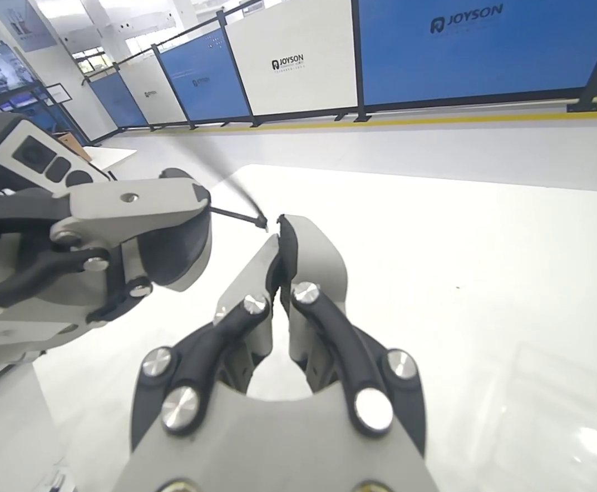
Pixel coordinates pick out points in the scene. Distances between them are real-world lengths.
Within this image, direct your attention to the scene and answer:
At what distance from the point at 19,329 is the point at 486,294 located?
14.38 inches

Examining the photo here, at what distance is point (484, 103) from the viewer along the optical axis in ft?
4.80

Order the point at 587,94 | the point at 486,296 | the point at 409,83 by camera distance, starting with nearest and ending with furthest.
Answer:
1. the point at 486,296
2. the point at 587,94
3. the point at 409,83

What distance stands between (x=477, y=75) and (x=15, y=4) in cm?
499.1

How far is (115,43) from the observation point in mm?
3800

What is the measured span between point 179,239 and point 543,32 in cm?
187.6

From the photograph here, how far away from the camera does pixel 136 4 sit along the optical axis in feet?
12.10

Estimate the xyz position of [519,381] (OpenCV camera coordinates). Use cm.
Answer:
(18.9, 11.4, 21.6)

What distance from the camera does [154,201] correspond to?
0.339 ft

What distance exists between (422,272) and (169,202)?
29.4 cm

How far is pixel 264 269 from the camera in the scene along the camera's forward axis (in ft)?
0.34

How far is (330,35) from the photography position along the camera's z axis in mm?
1675

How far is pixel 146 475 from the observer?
52mm

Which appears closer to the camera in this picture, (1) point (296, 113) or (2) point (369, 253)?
(2) point (369, 253)

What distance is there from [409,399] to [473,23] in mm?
1898

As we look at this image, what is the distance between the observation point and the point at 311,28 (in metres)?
1.71

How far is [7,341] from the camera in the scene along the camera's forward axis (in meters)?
0.12

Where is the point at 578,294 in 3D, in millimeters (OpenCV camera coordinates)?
(278, 48, 247)

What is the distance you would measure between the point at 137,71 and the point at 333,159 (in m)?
3.16

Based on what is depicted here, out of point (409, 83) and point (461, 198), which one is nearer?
point (461, 198)

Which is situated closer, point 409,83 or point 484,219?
point 484,219

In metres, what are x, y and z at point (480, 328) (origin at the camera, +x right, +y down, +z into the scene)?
(0.182, 0.081, 0.251)

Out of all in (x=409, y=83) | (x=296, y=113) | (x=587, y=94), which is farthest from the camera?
(x=296, y=113)
